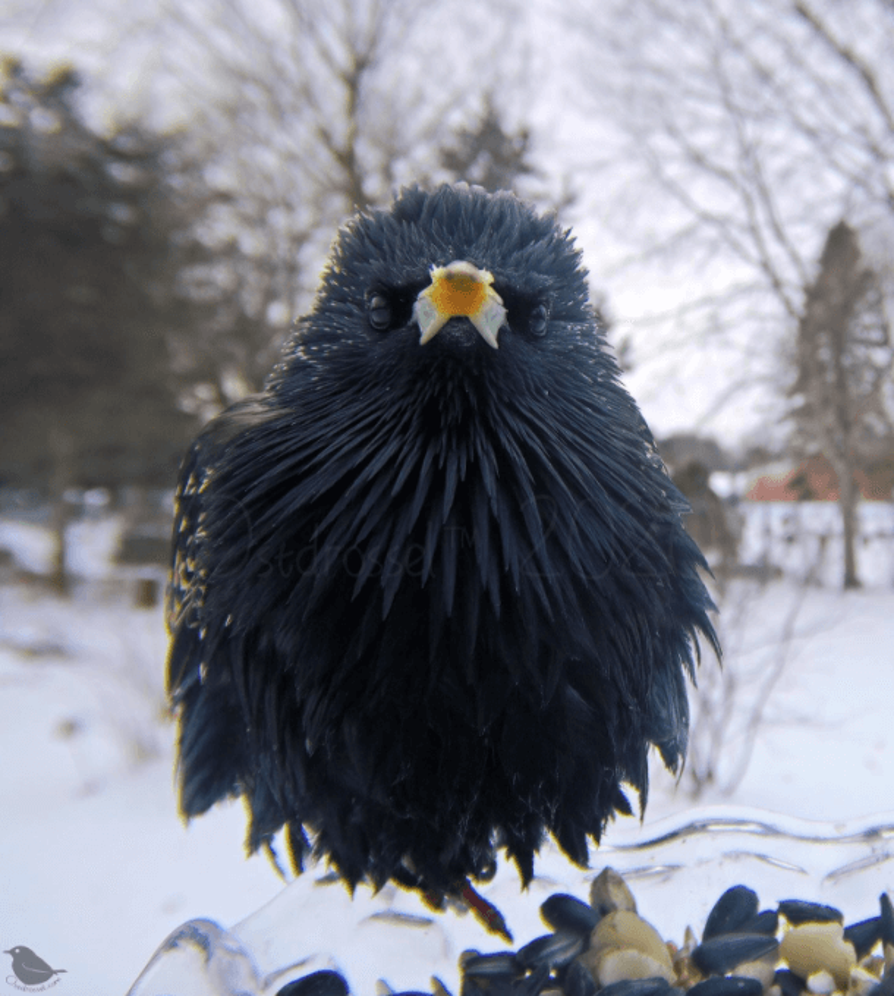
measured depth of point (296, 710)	18.5 centimeters
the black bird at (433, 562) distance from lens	17.3 centimeters
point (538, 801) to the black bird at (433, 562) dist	5.6 centimeters
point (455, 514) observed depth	17.4 centimeters
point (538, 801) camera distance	18.2 centimeters
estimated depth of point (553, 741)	17.8 centimeters
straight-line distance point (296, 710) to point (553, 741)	5.5 centimeters
